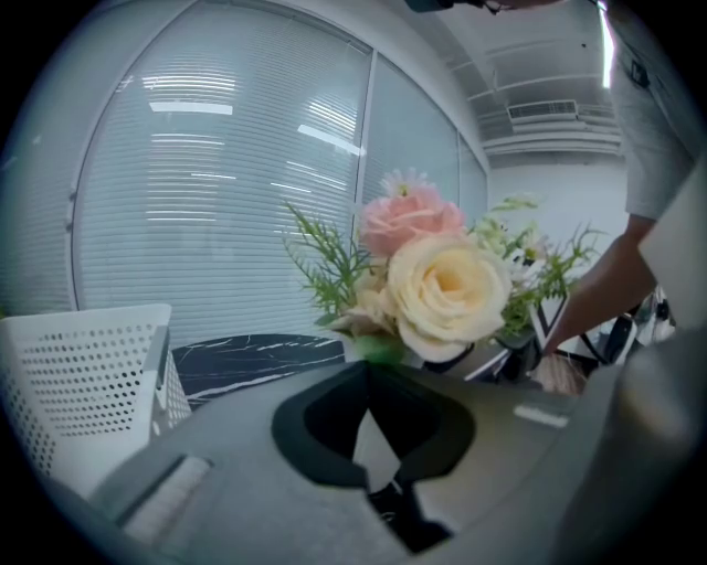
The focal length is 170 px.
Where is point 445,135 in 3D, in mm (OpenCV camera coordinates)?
(744, -1275, 1070)

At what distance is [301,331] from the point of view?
651 millimetres

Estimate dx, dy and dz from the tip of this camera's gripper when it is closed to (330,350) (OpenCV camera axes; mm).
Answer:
(-97, 157, 370)

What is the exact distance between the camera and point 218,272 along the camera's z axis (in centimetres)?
44.4

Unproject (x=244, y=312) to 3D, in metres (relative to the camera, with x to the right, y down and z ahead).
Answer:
(-0.406, 0.111, 0.512)

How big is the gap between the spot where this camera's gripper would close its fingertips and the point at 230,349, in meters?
0.501

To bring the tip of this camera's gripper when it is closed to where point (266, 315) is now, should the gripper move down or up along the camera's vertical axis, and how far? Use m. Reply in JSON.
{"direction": "down", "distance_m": 0.072}

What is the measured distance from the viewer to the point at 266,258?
1.753 ft

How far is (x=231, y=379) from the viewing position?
0.957 ft

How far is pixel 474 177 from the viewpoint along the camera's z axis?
152.7 centimetres

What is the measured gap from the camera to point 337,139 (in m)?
0.589

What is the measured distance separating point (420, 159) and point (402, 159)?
19.7cm

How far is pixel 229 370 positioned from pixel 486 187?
10.005ft

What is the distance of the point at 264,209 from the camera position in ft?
1.633

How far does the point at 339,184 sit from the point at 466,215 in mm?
1460

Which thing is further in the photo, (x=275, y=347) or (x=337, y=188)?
(x=337, y=188)

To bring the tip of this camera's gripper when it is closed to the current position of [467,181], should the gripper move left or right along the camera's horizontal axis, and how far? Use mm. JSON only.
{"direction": "right", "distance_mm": 1116}

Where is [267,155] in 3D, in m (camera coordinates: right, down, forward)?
(-0.324, -0.445, 0.457)

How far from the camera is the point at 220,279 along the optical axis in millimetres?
450

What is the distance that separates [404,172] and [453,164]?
2.555ft

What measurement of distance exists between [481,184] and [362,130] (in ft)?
6.383

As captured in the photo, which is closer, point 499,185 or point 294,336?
point 294,336

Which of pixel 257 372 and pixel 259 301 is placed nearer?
pixel 257 372

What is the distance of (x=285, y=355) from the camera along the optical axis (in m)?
0.420

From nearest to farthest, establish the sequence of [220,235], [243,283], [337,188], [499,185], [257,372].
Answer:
[257,372], [220,235], [243,283], [337,188], [499,185]

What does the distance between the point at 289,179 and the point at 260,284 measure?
0.395 meters

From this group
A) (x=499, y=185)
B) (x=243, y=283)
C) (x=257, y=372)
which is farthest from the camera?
(x=499, y=185)
